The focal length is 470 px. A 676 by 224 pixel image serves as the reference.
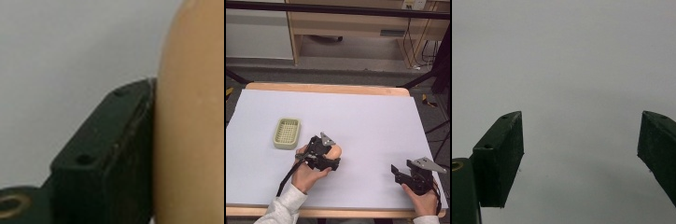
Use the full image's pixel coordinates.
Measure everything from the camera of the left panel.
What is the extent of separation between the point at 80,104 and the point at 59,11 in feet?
0.132

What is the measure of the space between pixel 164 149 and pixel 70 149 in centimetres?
1.7

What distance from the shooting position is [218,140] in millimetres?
76

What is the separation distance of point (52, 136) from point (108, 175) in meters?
0.103

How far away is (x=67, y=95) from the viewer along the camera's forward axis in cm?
17.7

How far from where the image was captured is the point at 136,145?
0.083 meters

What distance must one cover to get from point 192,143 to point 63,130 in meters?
0.098

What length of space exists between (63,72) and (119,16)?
0.029m

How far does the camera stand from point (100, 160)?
0.072m

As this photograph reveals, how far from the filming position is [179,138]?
0.082 metres

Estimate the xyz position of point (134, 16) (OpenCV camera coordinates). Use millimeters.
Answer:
(9, -36, 181)

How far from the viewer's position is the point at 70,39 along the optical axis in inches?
7.26

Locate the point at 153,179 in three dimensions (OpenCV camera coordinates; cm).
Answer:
(0.8, 1.2, 8.8)

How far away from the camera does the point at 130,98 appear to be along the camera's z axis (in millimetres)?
93

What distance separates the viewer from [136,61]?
0.572ft

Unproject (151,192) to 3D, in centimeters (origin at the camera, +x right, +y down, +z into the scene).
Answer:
(0.8, 1.5, 8.9)

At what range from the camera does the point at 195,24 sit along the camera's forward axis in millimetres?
87
